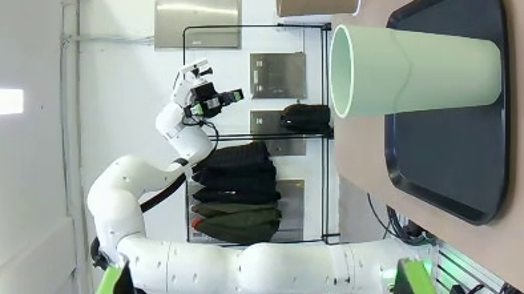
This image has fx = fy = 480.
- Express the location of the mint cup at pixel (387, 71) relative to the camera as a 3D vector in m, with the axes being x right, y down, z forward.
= (0.115, -0.057, 0.399)
